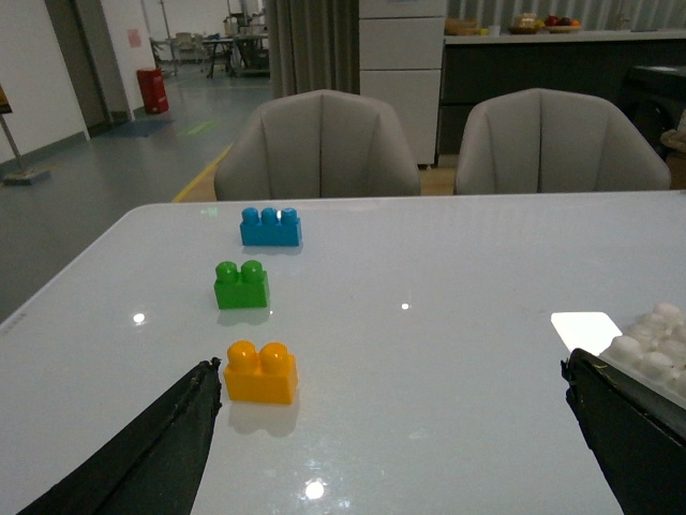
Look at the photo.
est. distance the yellow block near x=259, y=372 to the spot at pixel x=194, y=382:
32 centimeters.
the spot at pixel x=282, y=240 ↔ the spot at pixel x=613, y=108 distance:
86 centimeters.
camera range to the spot at pixel x=613, y=108:
100 centimeters.
range the spot at pixel x=562, y=347 to the spot at pixel x=123, y=269:
63 centimeters.
the spot at pixel x=247, y=414 ↔ the spot at pixel x=620, y=496 distance:
37 centimeters.
the spot at pixel x=620, y=496 or the yellow block near x=259, y=372 farther away:
The yellow block near x=259, y=372.
